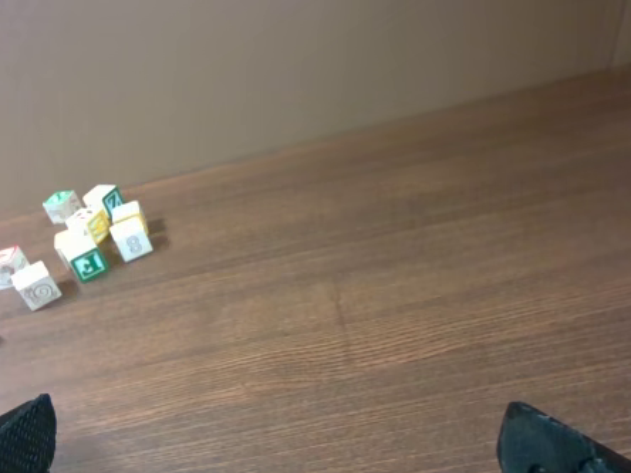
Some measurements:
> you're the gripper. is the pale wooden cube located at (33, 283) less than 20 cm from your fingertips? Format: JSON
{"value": false}
